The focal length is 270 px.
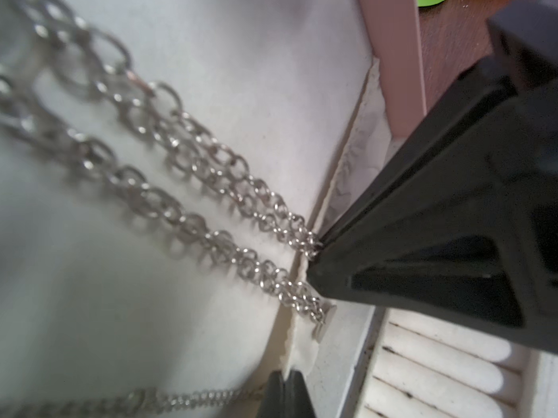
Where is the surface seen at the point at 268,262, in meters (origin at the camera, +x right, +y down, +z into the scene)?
(-0.004, 0.018, 0.096)

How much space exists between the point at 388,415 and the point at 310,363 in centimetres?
4.1

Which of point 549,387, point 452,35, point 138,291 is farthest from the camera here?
point 452,35

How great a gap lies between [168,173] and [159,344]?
0.137 ft

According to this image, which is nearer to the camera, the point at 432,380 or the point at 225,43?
the point at 225,43

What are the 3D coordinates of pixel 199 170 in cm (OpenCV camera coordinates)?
(-2.0, -0.9, 6.8)

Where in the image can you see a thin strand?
(166,399)

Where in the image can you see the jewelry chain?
(257, 196)

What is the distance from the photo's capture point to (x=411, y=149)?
0.258 ft

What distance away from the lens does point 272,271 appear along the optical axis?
9.8cm

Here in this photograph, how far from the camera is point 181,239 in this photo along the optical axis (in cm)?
6.8

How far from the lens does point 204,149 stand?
0.222ft

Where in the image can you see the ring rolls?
[435,379]

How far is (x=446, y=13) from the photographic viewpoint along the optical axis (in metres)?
0.276

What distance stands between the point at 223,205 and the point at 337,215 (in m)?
0.066

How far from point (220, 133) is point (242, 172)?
0.013 meters

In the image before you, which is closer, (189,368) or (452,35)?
(189,368)

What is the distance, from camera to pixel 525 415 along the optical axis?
103mm

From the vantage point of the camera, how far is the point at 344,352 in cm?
12.5

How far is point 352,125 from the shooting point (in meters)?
0.128
